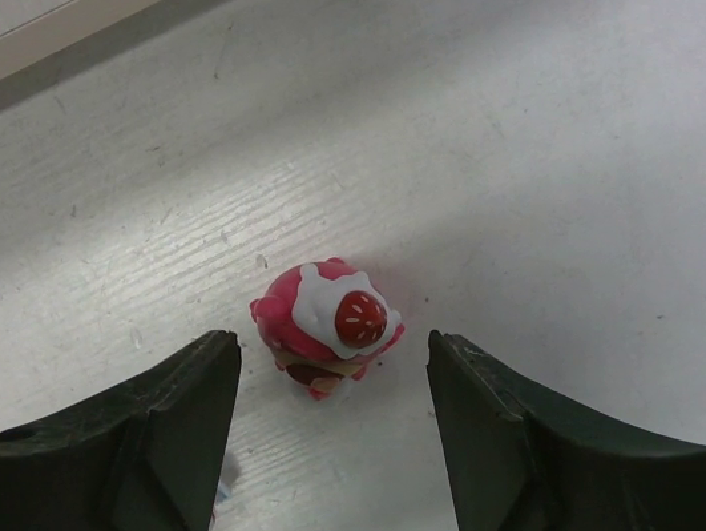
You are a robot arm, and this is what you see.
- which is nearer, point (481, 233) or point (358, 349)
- Point (358, 349)
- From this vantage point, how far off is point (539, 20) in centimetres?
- ~18.2 centimeters
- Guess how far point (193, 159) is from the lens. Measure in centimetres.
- ~18.3 centimeters
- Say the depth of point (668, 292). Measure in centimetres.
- ~18.5 centimeters
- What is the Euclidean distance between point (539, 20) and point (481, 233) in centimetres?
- ~7.7 centimeters
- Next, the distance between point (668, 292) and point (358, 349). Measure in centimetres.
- ~12.4 centimeters
